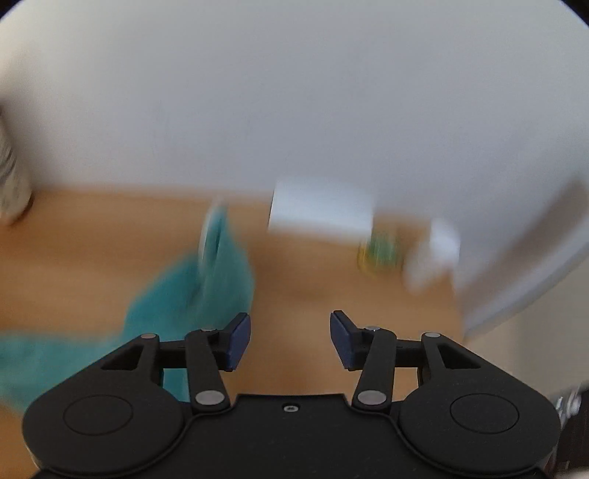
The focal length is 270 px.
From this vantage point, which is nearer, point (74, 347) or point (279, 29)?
point (279, 29)

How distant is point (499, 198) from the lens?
10.85 inches

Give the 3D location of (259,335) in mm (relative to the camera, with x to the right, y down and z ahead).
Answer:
(-25, 82, 273)

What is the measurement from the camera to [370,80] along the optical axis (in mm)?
193

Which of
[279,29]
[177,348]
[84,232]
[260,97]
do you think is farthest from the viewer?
[84,232]

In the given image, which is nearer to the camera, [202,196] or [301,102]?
[301,102]

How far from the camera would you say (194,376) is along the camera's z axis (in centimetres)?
6.5

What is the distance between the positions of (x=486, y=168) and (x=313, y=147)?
0.720ft

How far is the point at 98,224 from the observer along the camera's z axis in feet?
1.024

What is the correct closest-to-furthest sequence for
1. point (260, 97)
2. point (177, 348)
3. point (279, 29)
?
point (177, 348), point (279, 29), point (260, 97)

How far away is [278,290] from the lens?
11.79 inches

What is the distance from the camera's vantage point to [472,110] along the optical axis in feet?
0.619

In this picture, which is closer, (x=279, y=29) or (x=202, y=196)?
(x=279, y=29)

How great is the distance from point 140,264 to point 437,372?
317 mm

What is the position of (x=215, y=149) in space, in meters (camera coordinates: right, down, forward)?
(-0.077, -0.121, 0.279)

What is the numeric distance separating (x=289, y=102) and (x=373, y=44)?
9.9 cm

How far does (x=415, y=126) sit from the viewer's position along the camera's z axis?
22.5 centimetres

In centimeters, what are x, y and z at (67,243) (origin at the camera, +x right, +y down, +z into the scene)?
(-31.1, -2.0, 29.1)

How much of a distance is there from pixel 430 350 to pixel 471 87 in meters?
0.251

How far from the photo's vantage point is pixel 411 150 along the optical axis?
25.1 centimetres

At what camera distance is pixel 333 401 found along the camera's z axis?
0.055m

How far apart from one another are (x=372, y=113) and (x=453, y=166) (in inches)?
4.86

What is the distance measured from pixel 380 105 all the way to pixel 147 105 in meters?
0.237
